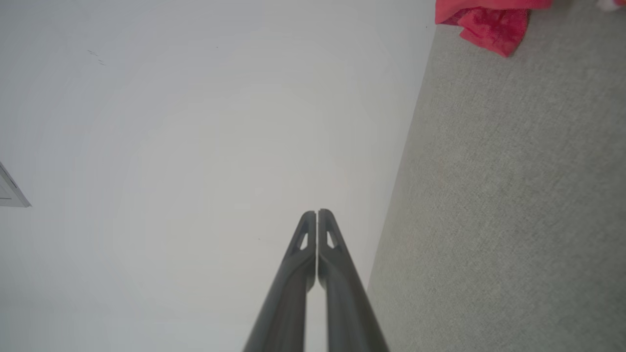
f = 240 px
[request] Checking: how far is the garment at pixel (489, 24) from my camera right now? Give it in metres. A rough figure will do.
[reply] 0.17 metres
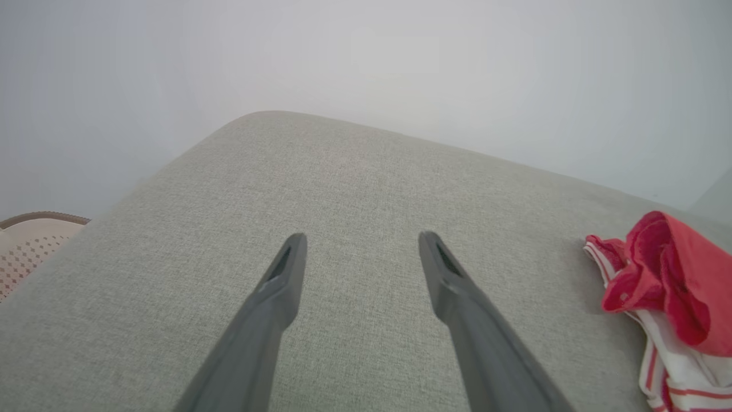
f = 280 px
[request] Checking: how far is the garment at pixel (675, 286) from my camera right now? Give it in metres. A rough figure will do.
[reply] 0.20 metres
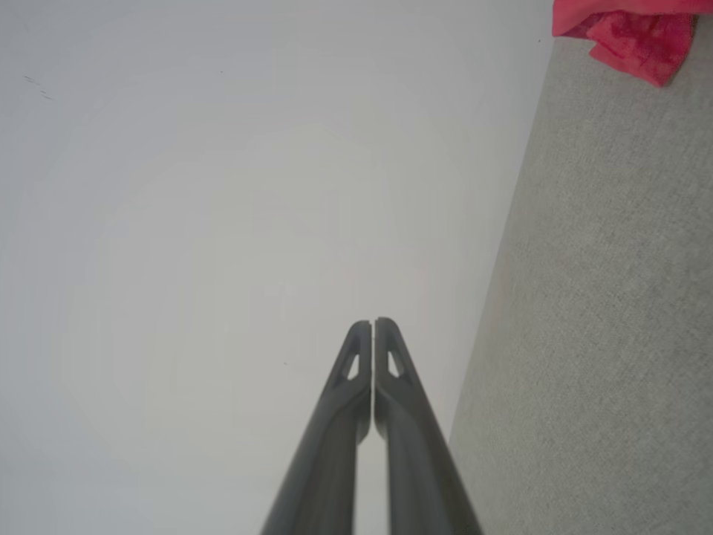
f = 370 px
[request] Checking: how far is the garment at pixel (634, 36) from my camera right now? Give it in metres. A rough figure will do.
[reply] 0.17 metres
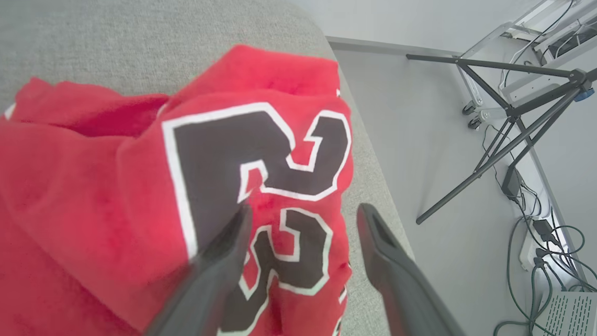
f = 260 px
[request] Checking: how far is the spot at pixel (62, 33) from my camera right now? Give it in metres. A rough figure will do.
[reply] 0.18 metres
